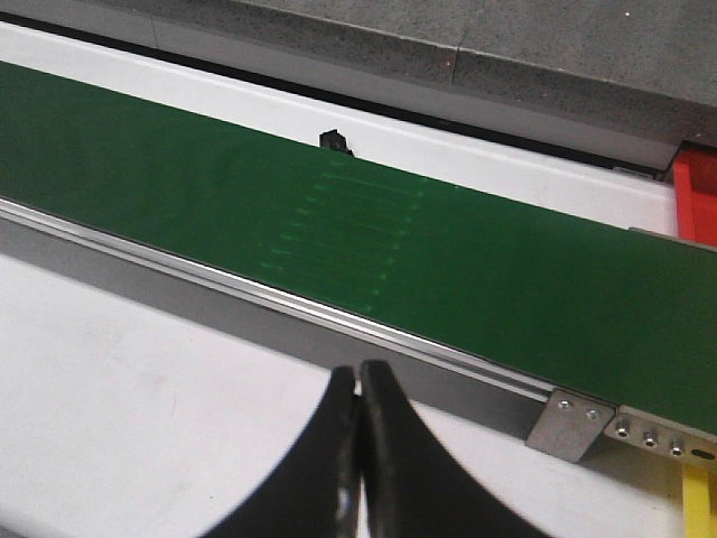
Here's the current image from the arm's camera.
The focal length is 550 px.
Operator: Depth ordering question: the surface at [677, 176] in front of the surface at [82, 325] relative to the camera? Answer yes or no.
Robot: no
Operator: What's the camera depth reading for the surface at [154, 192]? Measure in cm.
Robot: around 40.3 cm
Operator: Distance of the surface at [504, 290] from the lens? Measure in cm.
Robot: around 35.3 cm
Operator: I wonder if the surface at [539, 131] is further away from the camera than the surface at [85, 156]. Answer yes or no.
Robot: yes
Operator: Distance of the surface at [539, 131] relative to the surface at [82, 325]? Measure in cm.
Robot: around 45.1 cm
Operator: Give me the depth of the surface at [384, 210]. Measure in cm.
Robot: around 40.1 cm
